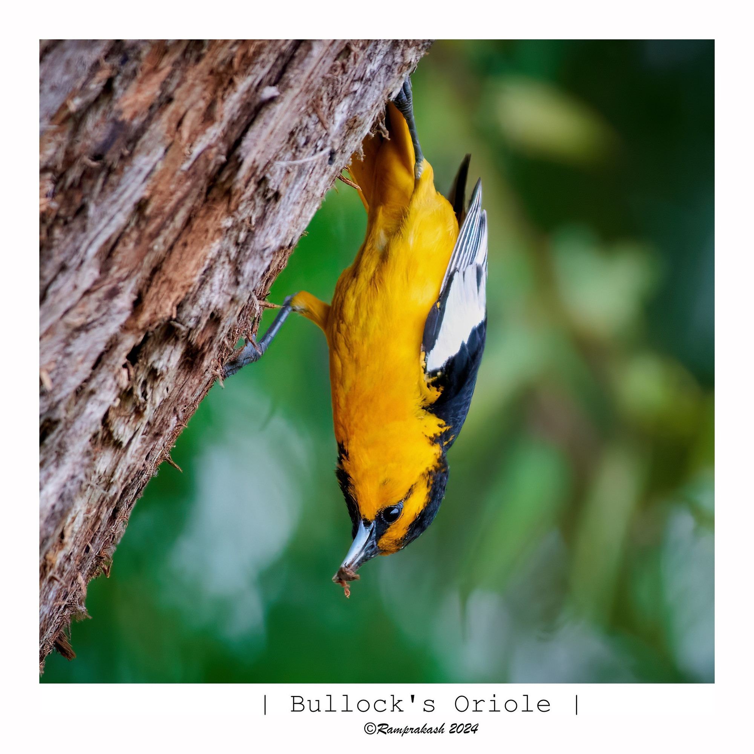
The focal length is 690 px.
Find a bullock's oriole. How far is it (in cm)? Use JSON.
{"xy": [399, 339], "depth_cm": 19.5}
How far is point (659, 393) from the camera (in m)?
0.219
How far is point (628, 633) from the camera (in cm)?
21.1
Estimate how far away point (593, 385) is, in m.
0.238
